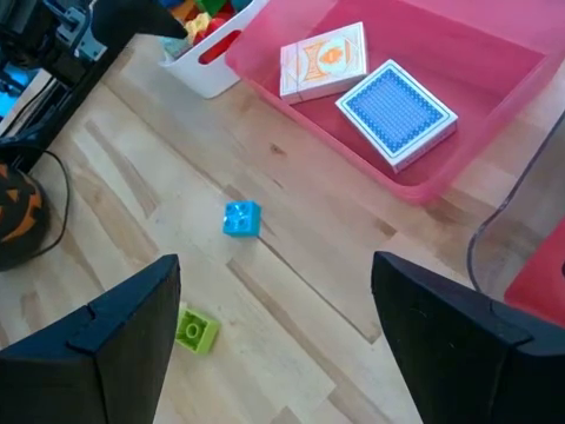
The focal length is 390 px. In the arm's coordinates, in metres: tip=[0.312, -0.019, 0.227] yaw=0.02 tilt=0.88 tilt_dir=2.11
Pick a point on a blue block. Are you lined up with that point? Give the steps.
Blue block: at (243, 211)
Spot straight below the gripper: (419, 329)
Offset right in the image ≈ -0.144 m
Offset up in the image ≈ 0.116 m
Image right, in the arm's axes = (cos(yaw), sin(yaw)) = (cos(0.02), sin(0.02)) = (1.000, 0.020)
Image up, in the arm's axes = (-sin(yaw), cos(yaw)) = (-0.020, 1.000)
Move = offset right * image right + offset up * image up = -0.144 * (1.000, 0.020) + 0.116 * (-0.020, 1.000) = (-0.146, 0.113) m
New position = tip + move = (0.312, -0.019) + (-0.146, 0.113) = (0.166, 0.094) m
Distance to move = sqrt((-0.146)^2 + 0.113^2) = 0.185 m
Lined up (within 0.02 m)? 0.185 >= 0.02, so no
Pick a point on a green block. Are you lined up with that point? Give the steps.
Green block: at (198, 328)
Spot straight below the gripper: (419, 329)
Offset right in the image ≈ -0.193 m
Offset up in the image ≈ 0.006 m
Image right, in the arm's axes = (cos(yaw), sin(yaw)) = (cos(0.02), sin(0.02)) = (1.000, 0.020)
Image up, in the arm's axes = (-sin(yaw), cos(yaw)) = (-0.020, 1.000)
Move = offset right * image right + offset up * image up = -0.193 * (1.000, 0.020) + 0.006 * (-0.020, 1.000) = (-0.193, 0.002) m
New position = tip + move = (0.312, -0.019) + (-0.193, 0.002) = (0.119, -0.017) m
Distance to move = sqrt((-0.193)^2 + 0.002^2) = 0.193 m
Lined up (within 0.02 m)? 0.193 >= 0.02, so no
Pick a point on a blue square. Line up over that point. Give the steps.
Blue square: at (392, 107)
Spot straight below the gripper: (419, 329)
Offset right in the image ≈ 0.008 m (measured parallel to the ground, though from here the point appears left of the landing spot)
Offset up in the image ≈ 0.189 m
Image right, in the arm's axes = (cos(yaw), sin(yaw)) = (cos(0.02), sin(0.02)) = (1.000, 0.020)
Image up, in the arm's axes = (-sin(yaw), cos(yaw)) = (-0.020, 1.000)
Move = offset right * image right + offset up * image up = 0.008 * (1.000, 0.020) + 0.189 * (-0.020, 1.000) = (0.004, 0.189) m
New position = tip + move = (0.312, -0.019) + (0.004, 0.189) = (0.316, 0.170) m
Distance to move = sqrt(0.004^2 + 0.189^2) = 0.189 m
Lined up already (within 0.02 m)? 0.189 >= 0.02, so no
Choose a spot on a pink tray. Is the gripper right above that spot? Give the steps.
Pink tray: at (480, 47)
Spot straight below the gripper: (419, 329)
Offset right in the image ≈ 0.088 m
Offset up in the image ≈ 0.242 m
Image right, in the arm's axes = (cos(yaw), sin(yaw)) = (cos(0.02), sin(0.02)) = (1.000, 0.020)
Image up, in the arm's axes = (-sin(yaw), cos(yaw)) = (-0.020, 1.000)
Move = offset right * image right + offset up * image up = 0.088 * (1.000, 0.020) + 0.242 * (-0.020, 1.000) = (0.083, 0.244) m
New position = tip + move = (0.312, -0.019) + (0.083, 0.244) = (0.395, 0.225) m
Distance to move = sqrt(0.083^2 + 0.244^2) = 0.258 m
Lined up (within 0.02 m)? 0.258 >= 0.02, so no
